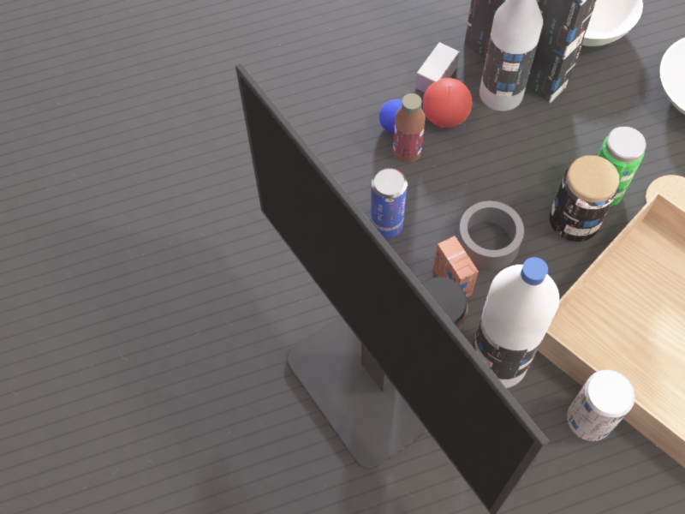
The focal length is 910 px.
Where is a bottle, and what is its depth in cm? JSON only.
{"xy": [515, 319], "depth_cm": 113.2}
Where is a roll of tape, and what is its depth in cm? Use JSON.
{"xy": [496, 217], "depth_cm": 145.1}
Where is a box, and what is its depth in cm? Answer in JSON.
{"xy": [455, 265], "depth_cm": 134.0}
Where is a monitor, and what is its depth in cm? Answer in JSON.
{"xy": [383, 328], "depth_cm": 109.5}
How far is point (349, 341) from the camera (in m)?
1.369
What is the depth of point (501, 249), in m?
1.394
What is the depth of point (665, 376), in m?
1.346
